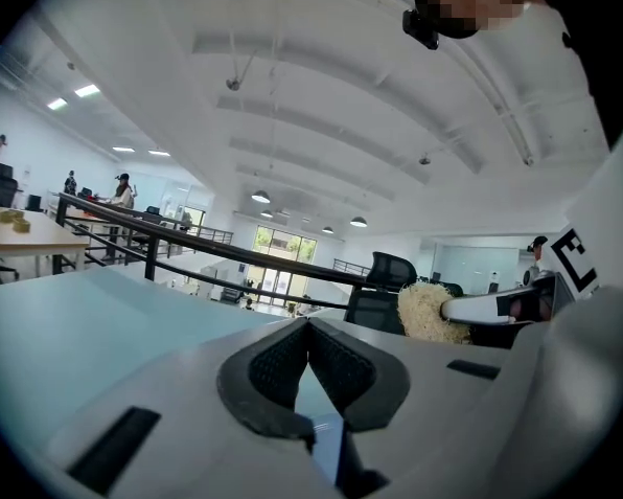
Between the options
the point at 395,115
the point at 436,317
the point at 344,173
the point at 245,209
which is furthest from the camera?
the point at 245,209

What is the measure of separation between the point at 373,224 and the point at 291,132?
413.3 centimetres

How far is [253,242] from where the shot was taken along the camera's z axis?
6.30 metres

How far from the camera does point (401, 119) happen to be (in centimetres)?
202.6

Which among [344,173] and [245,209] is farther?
[245,209]

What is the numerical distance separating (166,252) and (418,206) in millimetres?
6432

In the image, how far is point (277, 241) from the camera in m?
6.50

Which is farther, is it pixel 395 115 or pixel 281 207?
pixel 281 207

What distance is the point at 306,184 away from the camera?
512.5 cm

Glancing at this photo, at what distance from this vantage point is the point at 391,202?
4.75 metres

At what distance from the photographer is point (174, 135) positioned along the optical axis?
174.6 centimetres

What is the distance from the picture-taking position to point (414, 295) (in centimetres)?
17.0

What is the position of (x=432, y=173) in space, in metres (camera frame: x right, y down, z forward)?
(2.922, -1.779, 2.999)

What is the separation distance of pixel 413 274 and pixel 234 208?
6.78 metres

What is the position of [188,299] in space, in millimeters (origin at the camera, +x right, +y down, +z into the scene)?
(-547, 235, 581)

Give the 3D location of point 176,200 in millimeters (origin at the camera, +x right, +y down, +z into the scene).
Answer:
(-4401, -1542, 3963)

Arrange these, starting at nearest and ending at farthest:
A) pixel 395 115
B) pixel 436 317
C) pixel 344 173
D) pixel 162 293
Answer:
pixel 436 317 < pixel 162 293 < pixel 395 115 < pixel 344 173

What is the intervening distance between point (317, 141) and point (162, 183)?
5092 mm

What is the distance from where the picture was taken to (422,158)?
2.00 metres

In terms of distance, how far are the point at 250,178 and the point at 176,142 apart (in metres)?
3.37

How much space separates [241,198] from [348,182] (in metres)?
4.31

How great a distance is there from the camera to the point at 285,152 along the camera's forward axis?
382.6 cm

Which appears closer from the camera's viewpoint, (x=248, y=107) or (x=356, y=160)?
(x=248, y=107)
